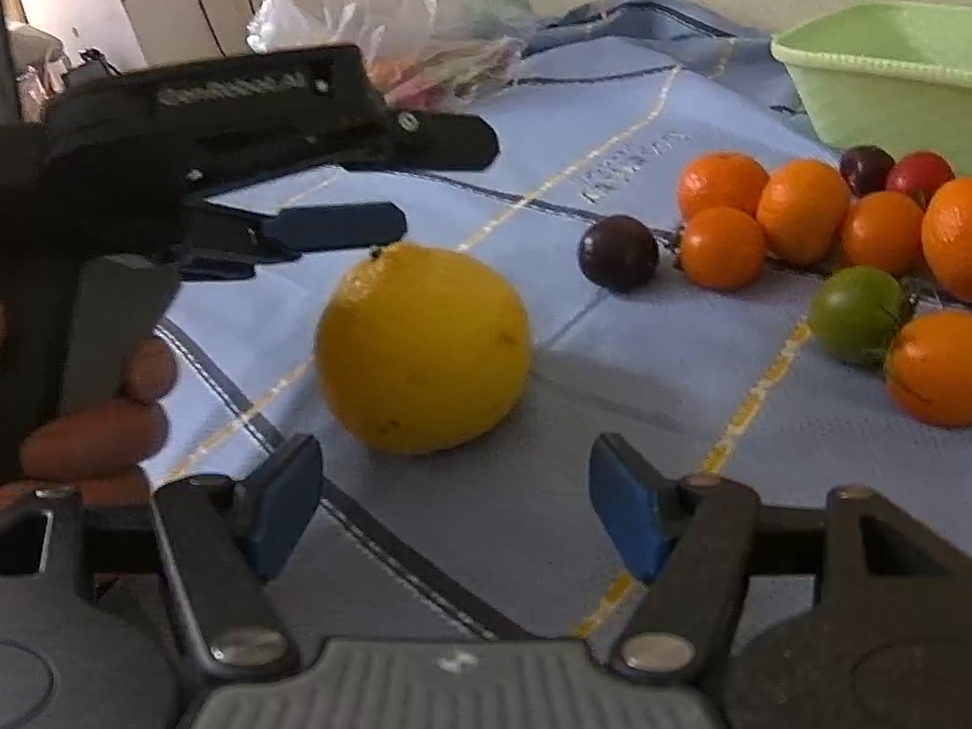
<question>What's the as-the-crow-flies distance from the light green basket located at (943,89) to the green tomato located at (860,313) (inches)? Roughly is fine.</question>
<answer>Approximately 5 inches.</answer>
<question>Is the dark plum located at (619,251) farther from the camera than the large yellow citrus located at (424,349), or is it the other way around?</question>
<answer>I'd go with the dark plum.</answer>
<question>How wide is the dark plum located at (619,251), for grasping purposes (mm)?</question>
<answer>Maybe 30 millimetres.</answer>
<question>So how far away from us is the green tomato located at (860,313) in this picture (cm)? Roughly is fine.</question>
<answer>Roughly 17 centimetres from the viewpoint.</answer>
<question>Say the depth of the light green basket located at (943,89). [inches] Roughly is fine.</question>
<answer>Estimated at 9 inches.</answer>
